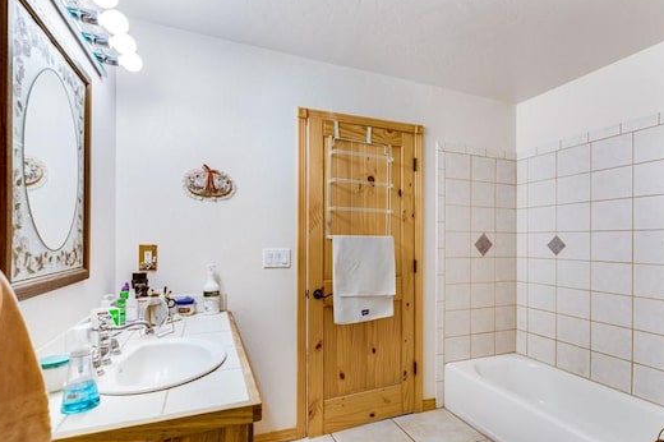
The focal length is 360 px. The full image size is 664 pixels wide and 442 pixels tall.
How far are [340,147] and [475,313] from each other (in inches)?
62.4

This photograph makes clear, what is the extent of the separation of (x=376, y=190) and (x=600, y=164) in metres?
1.45

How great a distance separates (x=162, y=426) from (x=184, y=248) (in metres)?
1.26

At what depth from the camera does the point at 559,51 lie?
6.80 ft

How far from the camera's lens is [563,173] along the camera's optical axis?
2.42 metres

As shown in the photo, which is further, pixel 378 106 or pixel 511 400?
pixel 378 106

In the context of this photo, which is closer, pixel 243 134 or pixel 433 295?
pixel 243 134

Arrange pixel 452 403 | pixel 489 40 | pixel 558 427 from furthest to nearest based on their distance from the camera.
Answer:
pixel 452 403 → pixel 489 40 → pixel 558 427

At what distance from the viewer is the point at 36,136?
43.6 inches

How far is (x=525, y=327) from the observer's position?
266 cm

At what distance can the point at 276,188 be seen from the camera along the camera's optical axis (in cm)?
217

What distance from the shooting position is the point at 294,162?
87.0 inches

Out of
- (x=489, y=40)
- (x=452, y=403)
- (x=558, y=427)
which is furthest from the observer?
(x=452, y=403)

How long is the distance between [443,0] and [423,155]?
1010 millimetres

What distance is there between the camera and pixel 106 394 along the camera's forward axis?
960 millimetres

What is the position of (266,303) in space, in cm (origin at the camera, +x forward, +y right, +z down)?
(213, -38, 49)

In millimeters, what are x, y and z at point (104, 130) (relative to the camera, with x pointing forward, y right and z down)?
(1746, -1052, -414)

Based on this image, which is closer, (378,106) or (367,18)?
(367,18)

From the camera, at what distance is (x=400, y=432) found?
7.16 ft

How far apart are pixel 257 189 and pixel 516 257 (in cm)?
208

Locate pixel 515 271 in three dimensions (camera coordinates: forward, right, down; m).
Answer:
(2.76, 1.48, 0.41)

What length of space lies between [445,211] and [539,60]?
110cm

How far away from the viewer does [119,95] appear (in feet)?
6.33
